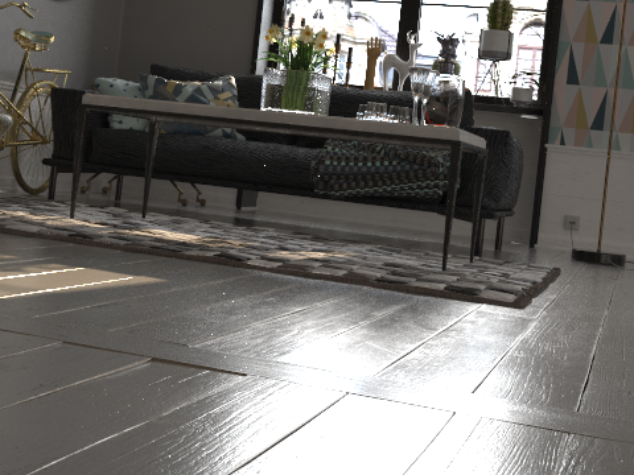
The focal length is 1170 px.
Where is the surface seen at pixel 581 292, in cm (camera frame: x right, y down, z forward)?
(89, 18, 408)

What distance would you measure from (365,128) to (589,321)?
48.2 inches

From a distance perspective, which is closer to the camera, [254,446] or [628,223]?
[254,446]

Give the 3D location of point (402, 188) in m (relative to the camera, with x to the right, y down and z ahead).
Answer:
(0.38, -0.22, 5.27)

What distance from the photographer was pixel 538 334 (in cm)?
276

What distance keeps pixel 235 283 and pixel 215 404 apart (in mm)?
1513

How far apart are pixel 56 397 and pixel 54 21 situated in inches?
216

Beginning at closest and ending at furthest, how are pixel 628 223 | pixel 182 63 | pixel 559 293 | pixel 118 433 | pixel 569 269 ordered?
pixel 118 433, pixel 559 293, pixel 569 269, pixel 628 223, pixel 182 63

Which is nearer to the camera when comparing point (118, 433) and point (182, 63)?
point (118, 433)

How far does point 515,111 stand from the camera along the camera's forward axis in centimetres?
688

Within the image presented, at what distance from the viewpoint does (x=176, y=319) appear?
2.29 meters

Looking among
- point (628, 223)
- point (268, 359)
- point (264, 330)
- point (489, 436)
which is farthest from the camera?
point (628, 223)

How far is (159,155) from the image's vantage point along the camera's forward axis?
18.5ft

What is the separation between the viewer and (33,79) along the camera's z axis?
20.0ft

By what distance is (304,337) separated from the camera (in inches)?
89.9

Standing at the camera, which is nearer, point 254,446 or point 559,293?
point 254,446

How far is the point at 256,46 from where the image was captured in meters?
7.24

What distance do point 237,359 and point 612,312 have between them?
1.90 metres

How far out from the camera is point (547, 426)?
5.61 feet

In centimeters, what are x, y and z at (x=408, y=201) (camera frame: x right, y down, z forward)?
(41, -17, 537)

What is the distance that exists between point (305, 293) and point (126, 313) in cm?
80

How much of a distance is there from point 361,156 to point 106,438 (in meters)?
4.16

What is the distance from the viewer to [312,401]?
5.49 ft
